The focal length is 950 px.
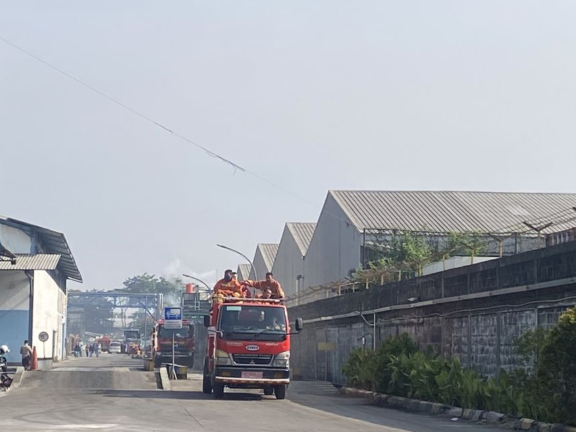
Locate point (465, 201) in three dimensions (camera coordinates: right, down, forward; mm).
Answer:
(10893, -885, 58726)

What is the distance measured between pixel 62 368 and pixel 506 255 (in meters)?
28.1

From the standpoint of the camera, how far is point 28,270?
4836cm

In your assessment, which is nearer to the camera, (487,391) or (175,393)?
(487,391)

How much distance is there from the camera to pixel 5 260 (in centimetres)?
4456

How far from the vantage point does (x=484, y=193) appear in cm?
6114

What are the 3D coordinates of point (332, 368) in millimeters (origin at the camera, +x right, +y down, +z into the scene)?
(1819, 6220, 38733)

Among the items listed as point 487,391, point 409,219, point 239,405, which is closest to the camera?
point 487,391

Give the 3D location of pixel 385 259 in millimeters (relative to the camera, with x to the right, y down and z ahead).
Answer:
(4854, 2179, 47588)

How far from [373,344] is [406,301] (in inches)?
173

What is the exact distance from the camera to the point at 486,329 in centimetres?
2286

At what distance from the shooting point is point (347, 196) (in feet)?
188

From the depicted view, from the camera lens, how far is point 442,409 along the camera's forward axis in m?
21.7

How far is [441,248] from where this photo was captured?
5079cm

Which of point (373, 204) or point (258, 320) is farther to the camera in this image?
point (373, 204)

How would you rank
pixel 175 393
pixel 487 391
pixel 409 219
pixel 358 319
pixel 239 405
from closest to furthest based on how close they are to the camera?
1. pixel 487 391
2. pixel 239 405
3. pixel 175 393
4. pixel 358 319
5. pixel 409 219

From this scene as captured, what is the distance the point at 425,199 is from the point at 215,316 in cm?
3356

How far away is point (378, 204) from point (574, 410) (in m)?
40.7

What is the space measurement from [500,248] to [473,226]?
3108 cm

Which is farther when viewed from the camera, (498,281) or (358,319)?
(358,319)

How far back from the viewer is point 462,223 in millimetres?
54695

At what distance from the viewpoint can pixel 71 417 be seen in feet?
62.3

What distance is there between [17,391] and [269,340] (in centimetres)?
953
